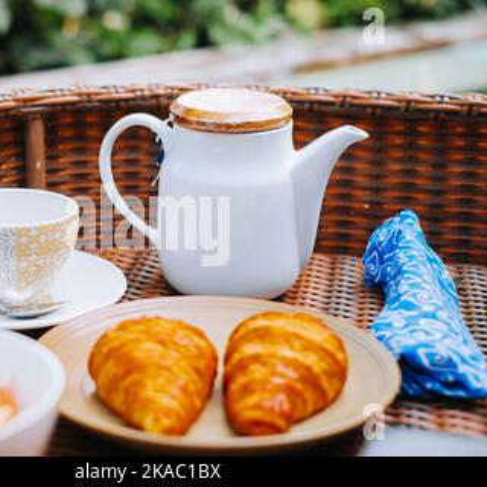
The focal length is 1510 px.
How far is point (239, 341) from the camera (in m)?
0.94
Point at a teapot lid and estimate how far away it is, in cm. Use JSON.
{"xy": [230, 110], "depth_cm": 107.8}
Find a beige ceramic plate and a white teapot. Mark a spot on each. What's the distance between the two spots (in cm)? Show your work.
Beige ceramic plate: at (212, 422), depth: about 92.9 cm
White teapot: at (232, 192), depth: about 107.9 cm
Offset across the image: about 14.8 cm
Depth offset = 107.9 - 92.9 = 15.0 cm
Straight-line distance = sqrt(offset across the image^2 + depth offset^2) = sqrt(14.8^2 + 15.0^2) = 21.1 cm
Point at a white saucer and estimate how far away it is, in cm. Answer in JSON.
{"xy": [69, 288], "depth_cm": 111.6}
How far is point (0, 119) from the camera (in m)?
1.28
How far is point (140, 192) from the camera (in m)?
1.34
